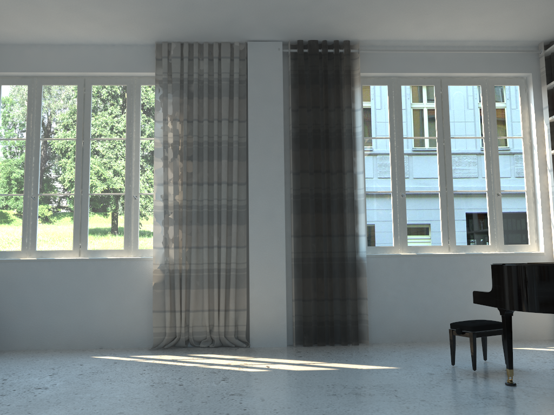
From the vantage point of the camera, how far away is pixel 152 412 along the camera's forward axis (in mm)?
2750

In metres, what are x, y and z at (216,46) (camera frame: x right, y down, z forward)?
(-0.66, -1.81, 5.17)

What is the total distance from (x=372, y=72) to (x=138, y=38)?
2.55 m

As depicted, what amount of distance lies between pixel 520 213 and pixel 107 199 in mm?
4511

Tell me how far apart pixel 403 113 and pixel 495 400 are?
3.35 metres

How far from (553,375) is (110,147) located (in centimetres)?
460

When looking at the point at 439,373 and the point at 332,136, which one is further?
the point at 332,136

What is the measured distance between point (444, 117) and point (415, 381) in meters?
3.14

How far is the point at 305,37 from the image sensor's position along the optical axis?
5097 mm

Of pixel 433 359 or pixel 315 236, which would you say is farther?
pixel 315 236

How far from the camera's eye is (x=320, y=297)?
16.0 feet

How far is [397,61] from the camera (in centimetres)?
532

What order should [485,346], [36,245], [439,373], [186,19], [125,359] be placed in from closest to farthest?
[439,373]
[485,346]
[125,359]
[186,19]
[36,245]

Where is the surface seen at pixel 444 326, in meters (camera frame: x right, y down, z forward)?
(1.76, 1.18, 5.04)

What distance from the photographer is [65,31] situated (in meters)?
4.90

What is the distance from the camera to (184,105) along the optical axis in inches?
200

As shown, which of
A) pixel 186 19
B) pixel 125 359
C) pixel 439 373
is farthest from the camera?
pixel 186 19

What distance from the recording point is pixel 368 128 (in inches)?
210

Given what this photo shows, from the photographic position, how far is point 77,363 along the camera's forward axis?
4.14m

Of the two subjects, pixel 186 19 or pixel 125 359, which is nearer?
pixel 125 359

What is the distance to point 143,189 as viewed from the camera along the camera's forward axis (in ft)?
17.0

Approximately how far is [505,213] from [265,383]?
3.45 metres

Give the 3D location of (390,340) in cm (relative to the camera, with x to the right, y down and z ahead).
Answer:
(118, 132, 500)
